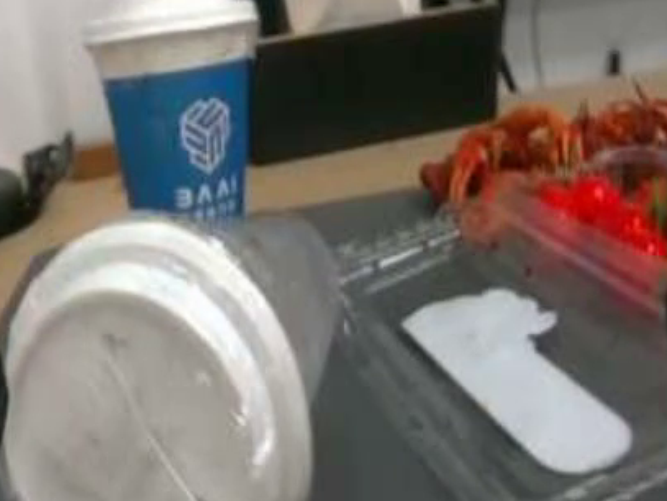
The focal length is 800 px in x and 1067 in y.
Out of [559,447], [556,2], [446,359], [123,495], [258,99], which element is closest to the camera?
[123,495]

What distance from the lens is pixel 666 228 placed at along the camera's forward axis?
38.1 cm

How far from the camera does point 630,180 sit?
0.46 metres

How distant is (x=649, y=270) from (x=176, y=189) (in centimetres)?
21.7

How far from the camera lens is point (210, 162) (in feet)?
1.31

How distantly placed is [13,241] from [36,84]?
0.667 feet

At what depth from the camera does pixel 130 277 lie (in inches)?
7.86

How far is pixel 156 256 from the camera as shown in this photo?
205 mm

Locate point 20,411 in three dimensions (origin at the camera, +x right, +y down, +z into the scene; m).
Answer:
(-0.084, 0.033, 0.208)

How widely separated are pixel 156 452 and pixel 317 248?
0.14m

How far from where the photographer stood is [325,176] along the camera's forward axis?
2.078ft

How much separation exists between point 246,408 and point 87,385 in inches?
1.69

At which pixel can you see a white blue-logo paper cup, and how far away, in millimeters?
(181, 108), 386 millimeters

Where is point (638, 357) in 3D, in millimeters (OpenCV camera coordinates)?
(118, 32, 321)

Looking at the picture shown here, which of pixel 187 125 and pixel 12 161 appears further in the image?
pixel 12 161

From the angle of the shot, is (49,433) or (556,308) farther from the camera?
(556,308)

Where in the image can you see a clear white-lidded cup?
[166, 442]

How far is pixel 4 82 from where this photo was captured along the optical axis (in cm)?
73.7

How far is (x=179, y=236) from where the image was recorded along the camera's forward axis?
0.21 m
